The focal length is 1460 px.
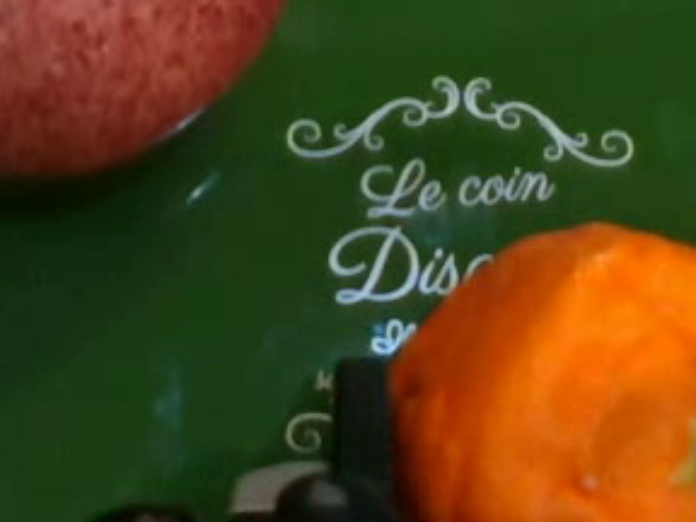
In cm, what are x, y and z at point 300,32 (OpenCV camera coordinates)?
(-0.7, -3.5, 22.4)

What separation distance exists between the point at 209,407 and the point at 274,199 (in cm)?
3.2

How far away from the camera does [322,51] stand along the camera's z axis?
22.4 centimetres

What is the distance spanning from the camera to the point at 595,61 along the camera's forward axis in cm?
23.1

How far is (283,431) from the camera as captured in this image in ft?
0.701

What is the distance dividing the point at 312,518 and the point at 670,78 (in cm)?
12.6

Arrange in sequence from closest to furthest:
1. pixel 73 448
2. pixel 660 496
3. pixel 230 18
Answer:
1. pixel 660 496
2. pixel 230 18
3. pixel 73 448

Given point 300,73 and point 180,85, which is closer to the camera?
point 180,85

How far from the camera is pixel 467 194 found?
22.4 centimetres

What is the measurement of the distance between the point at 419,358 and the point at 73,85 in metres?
0.054

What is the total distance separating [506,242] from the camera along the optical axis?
224 millimetres

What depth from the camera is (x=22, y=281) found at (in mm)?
211

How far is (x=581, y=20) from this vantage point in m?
0.231

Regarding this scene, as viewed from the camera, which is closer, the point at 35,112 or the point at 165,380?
the point at 35,112

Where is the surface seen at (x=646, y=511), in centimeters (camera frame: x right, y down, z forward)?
(3.2, 2.7, 15.8)

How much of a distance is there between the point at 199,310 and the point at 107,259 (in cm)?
1.5

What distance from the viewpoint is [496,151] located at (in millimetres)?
226

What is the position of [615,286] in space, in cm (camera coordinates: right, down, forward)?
(3.1, 0.3, 17.2)

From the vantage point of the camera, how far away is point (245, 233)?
0.715ft

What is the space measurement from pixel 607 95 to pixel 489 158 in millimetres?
22

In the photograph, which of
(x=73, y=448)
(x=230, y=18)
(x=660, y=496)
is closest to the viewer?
(x=660, y=496)

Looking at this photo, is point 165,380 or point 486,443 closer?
point 486,443

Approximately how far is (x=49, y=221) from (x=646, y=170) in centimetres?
9.2
